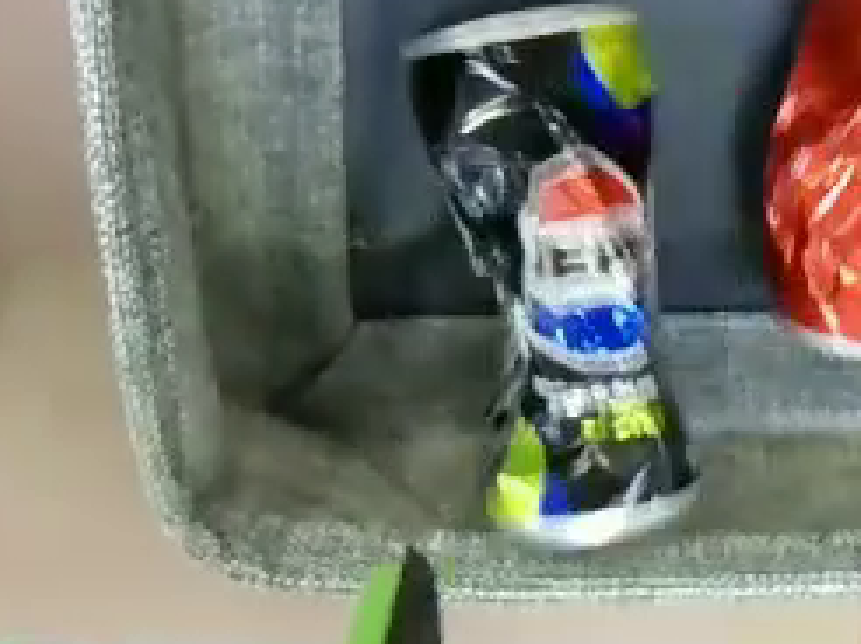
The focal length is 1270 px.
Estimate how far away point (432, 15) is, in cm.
28.8
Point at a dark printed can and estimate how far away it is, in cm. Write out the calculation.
Location: (533, 99)
Edge pixels: (517, 12), (615, 541)
Size in pixels = sqrt((615 - 517)**2 + (541 - 12)**2) = 538 px
Physical size ~ 11.4 cm
Distance from the camera = focal length * physical size / size in pixels = 1270 * 11.4 / 538 = 26.9 cm
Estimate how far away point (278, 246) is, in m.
0.303
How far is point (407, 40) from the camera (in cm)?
29.0
